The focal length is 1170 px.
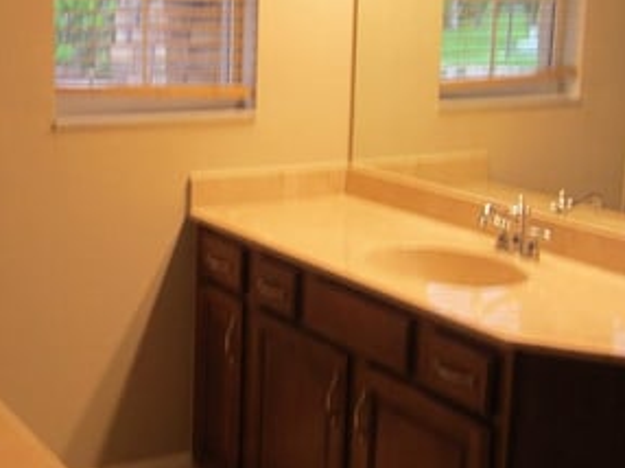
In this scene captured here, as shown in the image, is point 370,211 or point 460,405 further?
point 370,211

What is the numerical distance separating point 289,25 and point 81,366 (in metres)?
1.11

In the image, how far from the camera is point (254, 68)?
3.26m

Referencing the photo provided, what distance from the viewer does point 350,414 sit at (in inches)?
105

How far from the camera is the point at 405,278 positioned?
8.73 feet

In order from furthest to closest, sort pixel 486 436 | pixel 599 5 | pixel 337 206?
pixel 337 206 > pixel 599 5 > pixel 486 436

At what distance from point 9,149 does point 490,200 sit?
123cm

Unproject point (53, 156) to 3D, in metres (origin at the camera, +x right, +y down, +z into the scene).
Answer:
(-0.67, -0.20, 2.97)

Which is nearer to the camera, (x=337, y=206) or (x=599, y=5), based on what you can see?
(x=599, y=5)

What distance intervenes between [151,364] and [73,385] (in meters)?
0.24

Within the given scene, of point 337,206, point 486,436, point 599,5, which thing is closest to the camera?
point 486,436

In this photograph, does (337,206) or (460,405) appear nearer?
(460,405)

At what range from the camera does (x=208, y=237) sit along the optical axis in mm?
3166

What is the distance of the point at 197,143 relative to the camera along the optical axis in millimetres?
3192

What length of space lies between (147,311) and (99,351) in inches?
6.8

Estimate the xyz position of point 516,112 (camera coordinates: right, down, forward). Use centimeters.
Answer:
(52, -31, 304)

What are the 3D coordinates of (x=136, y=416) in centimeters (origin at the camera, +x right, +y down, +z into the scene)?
(-49, 51, 327)

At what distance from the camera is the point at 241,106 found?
3290 mm

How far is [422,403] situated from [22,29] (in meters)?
1.34

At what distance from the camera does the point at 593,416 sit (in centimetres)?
218

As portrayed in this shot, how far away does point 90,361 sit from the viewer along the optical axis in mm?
3159

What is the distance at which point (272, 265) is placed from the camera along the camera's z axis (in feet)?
9.49

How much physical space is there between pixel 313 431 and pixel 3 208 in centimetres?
96
